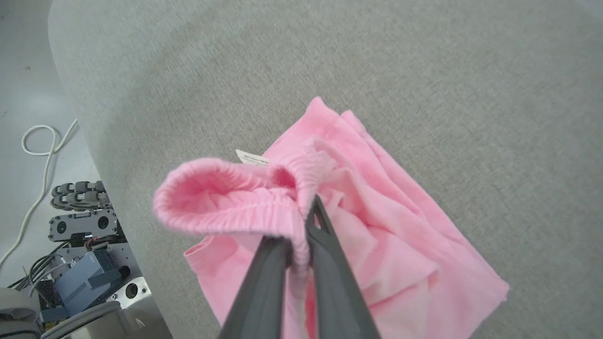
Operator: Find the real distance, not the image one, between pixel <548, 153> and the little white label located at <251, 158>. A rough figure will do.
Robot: Best guess: 22 centimeters.
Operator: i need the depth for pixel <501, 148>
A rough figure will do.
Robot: 17 centimeters.
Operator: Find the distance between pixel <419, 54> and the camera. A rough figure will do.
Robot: Maybe 19 centimeters.
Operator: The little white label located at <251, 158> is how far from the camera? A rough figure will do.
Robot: Somewhere near 19 centimeters.
